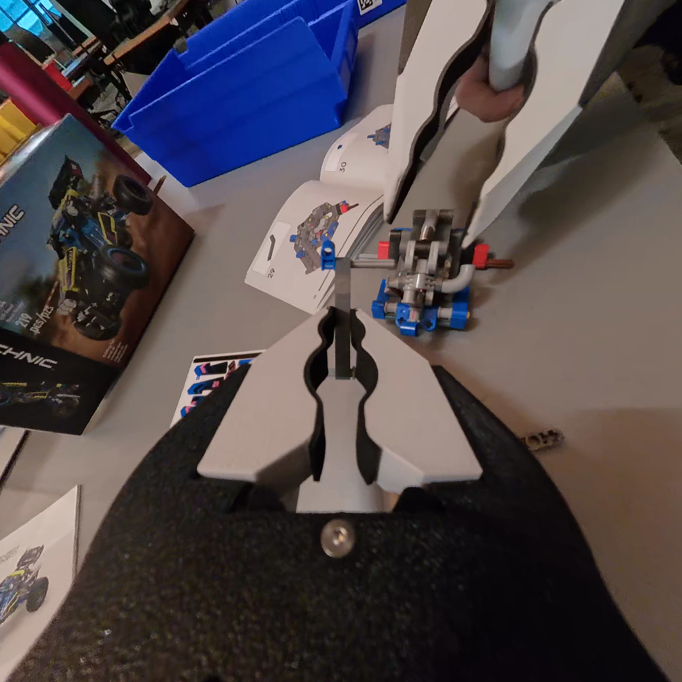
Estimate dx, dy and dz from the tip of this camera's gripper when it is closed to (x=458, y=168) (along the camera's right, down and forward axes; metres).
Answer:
(0.100, -0.132, 0.089)

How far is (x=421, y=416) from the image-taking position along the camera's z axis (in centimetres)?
7.8

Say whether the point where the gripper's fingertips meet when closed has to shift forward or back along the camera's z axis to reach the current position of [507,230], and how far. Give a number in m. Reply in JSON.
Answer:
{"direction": "forward", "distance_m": 0.045}

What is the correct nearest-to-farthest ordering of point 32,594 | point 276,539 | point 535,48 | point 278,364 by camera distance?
point 276,539, point 278,364, point 535,48, point 32,594

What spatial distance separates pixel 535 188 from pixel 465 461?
0.224 meters

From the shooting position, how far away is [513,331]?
0.549 feet

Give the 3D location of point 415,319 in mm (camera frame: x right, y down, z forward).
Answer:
(41, -12, 159)

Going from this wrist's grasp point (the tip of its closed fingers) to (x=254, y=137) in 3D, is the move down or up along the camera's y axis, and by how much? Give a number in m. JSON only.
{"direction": "up", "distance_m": 0.245}

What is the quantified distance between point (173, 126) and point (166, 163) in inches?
2.66

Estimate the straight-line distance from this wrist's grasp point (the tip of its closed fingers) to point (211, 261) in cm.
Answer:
24.0

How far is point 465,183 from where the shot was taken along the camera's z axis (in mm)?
232

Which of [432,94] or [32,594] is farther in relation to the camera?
[32,594]

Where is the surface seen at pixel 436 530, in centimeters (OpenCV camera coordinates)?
(1.7, 3.4, 5.1)

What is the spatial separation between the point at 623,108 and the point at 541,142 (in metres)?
0.167

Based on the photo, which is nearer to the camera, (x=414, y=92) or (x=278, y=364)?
(x=278, y=364)

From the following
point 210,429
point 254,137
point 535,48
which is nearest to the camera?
point 210,429

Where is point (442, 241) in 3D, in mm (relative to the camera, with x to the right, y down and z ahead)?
(52, -51, 146)

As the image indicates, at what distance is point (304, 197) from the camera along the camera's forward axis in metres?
0.279

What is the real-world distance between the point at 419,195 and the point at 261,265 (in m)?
0.158

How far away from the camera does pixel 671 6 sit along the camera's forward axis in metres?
0.181

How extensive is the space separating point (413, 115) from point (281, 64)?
251 mm

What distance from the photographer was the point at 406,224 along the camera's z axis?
237mm

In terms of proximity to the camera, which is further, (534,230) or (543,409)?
(534,230)

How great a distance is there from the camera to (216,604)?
4.3cm

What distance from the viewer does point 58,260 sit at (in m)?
0.247

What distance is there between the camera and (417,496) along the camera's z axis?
0.195 feet

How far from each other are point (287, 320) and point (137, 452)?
166 millimetres
